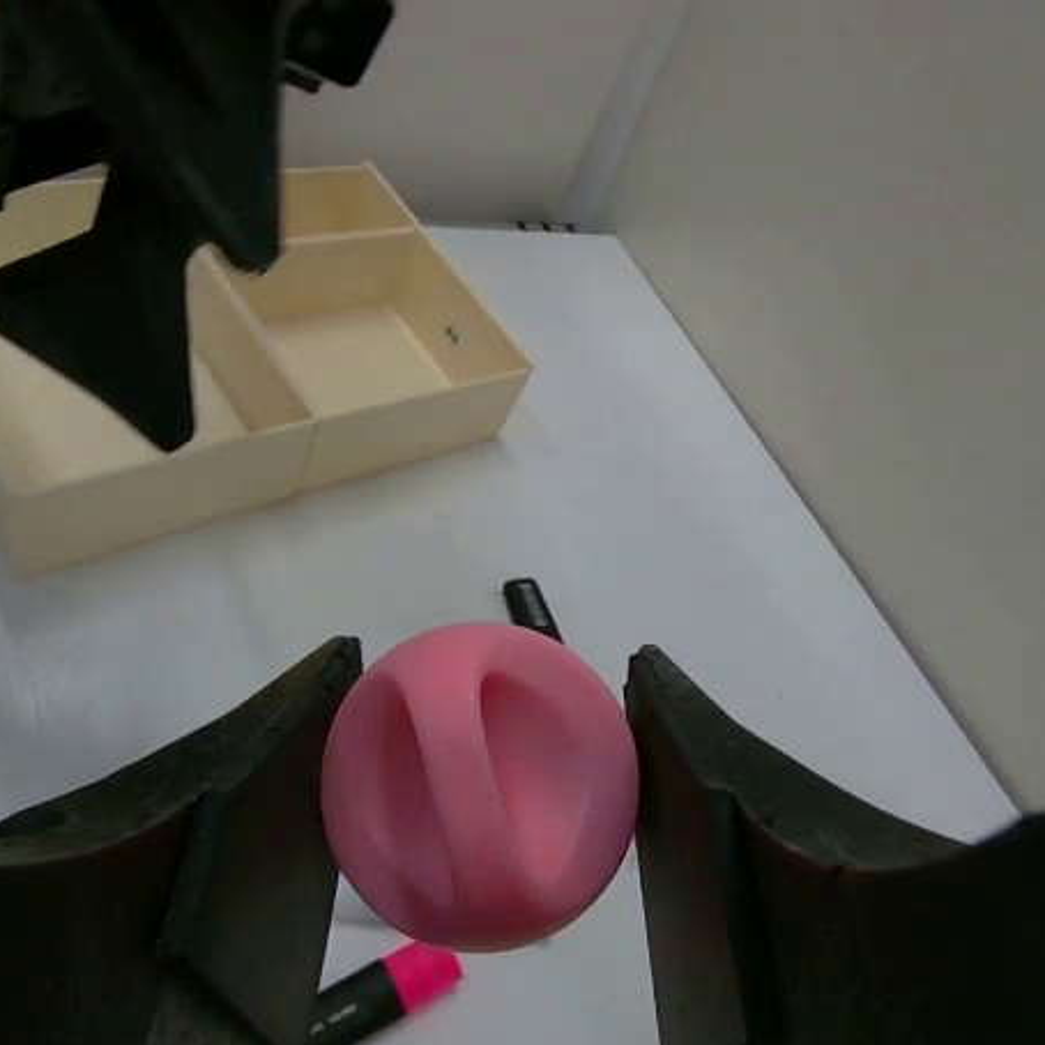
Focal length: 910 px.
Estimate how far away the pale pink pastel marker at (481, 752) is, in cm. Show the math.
True size ≈ 3.9 cm
Opposite edges: (481, 624), (481, 949)
Size in pixels = 949 - 624 = 325 px
Depth = focal length * true size / size in pixels = 910 * 3.9 / 325 = 10.9 cm
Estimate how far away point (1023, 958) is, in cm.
3.5
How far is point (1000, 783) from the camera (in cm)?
65.3
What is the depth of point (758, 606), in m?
0.664
